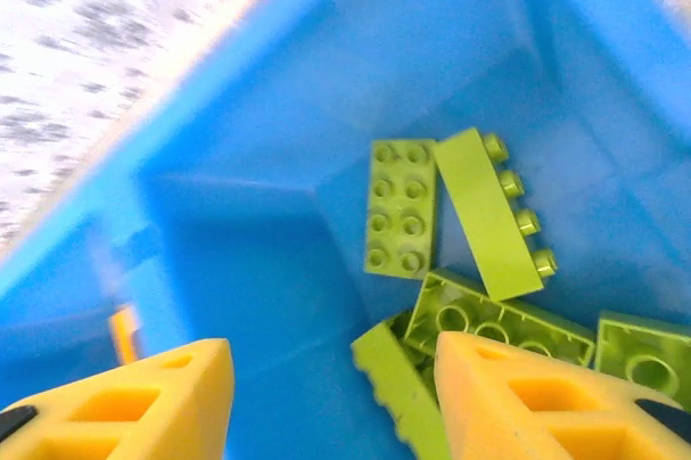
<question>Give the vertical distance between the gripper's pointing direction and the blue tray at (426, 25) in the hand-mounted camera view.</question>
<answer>Up 58 millimetres</answer>
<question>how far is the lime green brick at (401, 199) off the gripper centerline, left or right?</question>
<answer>Right 33 millimetres</answer>
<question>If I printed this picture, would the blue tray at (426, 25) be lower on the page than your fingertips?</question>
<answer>No</answer>
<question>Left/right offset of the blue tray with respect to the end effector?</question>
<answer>Right 32 millimetres</answer>
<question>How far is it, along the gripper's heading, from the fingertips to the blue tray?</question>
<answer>89 millimetres</answer>
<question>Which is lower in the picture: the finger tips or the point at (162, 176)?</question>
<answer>The finger tips</answer>
